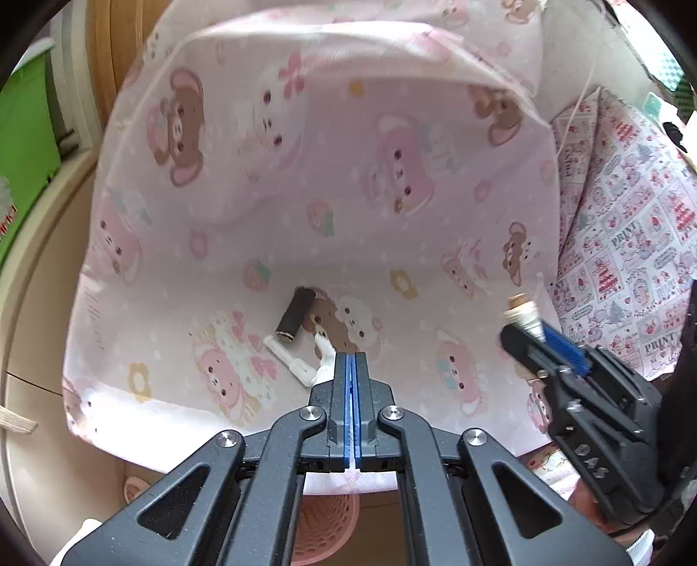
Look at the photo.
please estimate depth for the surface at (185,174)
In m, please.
0.176
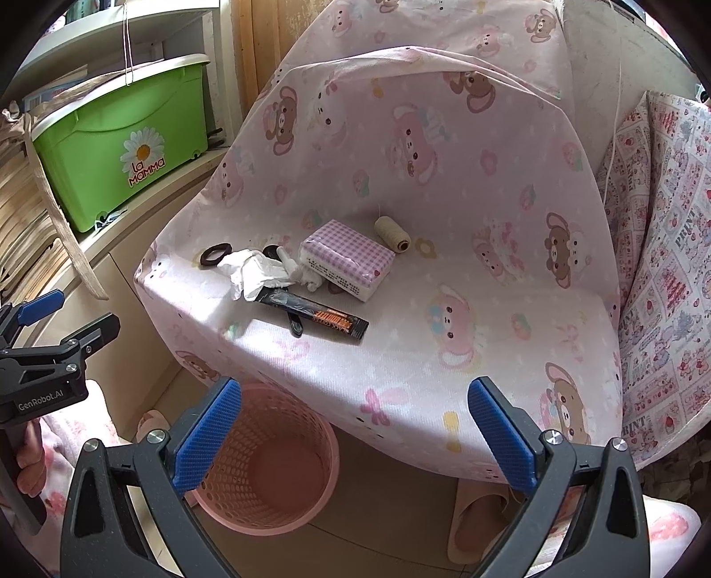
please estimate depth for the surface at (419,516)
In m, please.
0.420
